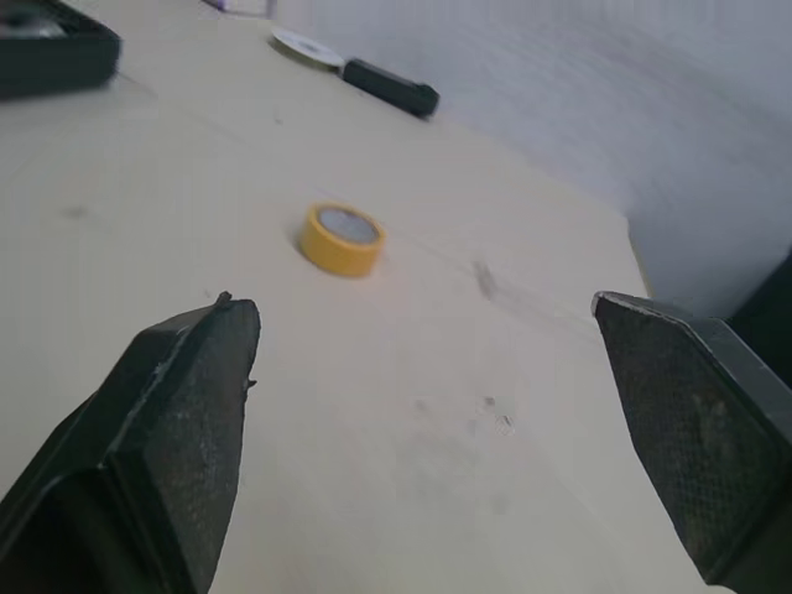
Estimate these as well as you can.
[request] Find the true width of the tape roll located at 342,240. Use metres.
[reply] Around 0.043 m.
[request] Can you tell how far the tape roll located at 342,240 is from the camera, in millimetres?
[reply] Around 262 mm.
